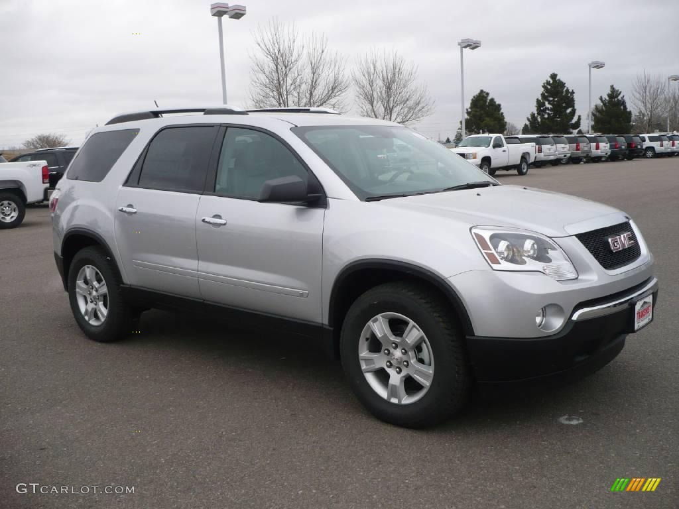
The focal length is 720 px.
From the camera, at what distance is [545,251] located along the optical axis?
3.66 m

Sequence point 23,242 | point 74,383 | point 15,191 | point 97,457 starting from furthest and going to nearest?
point 15,191 > point 23,242 > point 74,383 > point 97,457

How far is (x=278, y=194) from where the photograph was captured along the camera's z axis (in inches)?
161

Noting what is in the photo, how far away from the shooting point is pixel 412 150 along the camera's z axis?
5062 millimetres

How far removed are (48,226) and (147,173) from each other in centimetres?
1110

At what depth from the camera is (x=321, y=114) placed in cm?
525

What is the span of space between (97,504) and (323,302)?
5.35 feet

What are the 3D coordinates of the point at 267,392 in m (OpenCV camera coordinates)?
(-0.46, 0.88, 4.57)

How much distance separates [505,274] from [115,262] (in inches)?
128

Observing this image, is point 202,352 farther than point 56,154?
No

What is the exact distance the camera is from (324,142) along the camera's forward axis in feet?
15.2

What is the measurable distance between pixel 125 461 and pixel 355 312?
1.42m

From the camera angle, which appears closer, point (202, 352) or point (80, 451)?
point (80, 451)

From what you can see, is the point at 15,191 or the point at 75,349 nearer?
the point at 75,349

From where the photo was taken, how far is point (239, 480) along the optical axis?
11.1ft

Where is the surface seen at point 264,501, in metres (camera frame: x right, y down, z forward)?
(-0.33, 1.10, 3.20)

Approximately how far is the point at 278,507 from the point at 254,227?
6.12 feet

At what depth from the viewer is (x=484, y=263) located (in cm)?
358

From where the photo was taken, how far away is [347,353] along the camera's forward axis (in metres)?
4.09

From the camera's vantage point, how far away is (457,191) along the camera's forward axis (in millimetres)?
4559

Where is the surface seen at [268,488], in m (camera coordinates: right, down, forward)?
(-0.33, 1.08, 3.31)

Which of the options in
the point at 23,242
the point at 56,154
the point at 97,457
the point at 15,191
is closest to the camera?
the point at 97,457

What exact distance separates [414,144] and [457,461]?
245 cm
